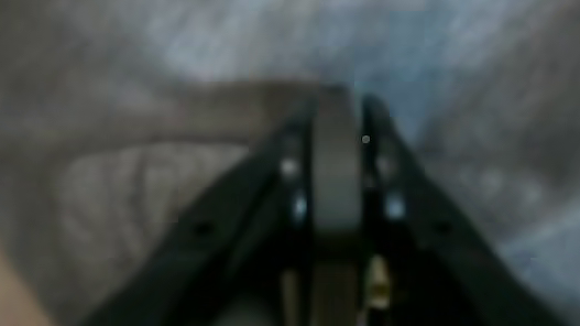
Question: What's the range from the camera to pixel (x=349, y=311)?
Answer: It's 10 cm away.

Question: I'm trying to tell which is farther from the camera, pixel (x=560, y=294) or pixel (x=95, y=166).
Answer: My answer is pixel (x=95, y=166).

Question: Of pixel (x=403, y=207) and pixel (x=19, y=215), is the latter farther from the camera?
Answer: Yes.

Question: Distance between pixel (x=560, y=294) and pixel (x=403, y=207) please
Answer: The distance is about 7 cm.

